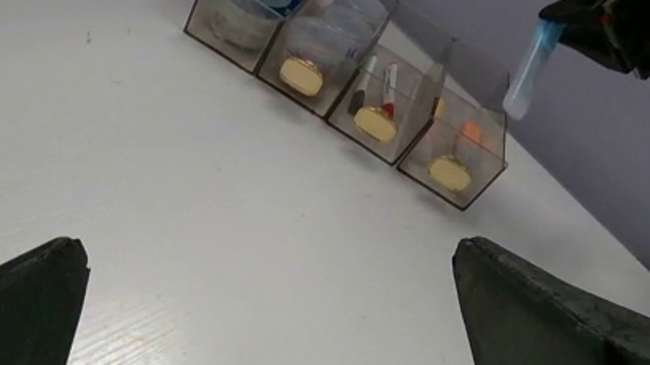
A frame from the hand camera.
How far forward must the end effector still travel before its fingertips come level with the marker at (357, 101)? 330 millimetres along the approach axis.
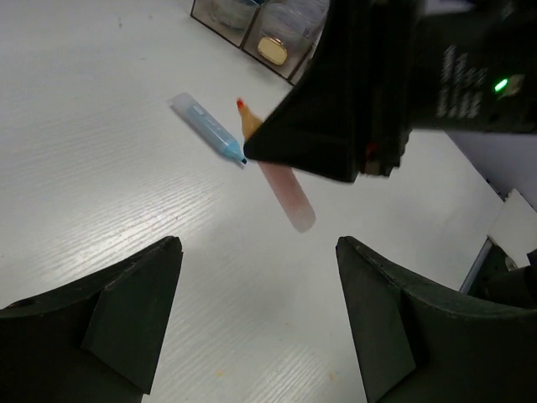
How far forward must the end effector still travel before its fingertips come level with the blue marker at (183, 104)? 223 millimetres along the approach axis.
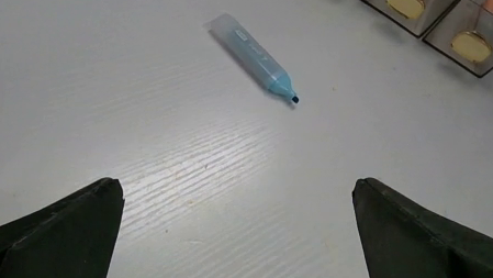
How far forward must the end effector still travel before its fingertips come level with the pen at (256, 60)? 203 millimetres along the approach axis.
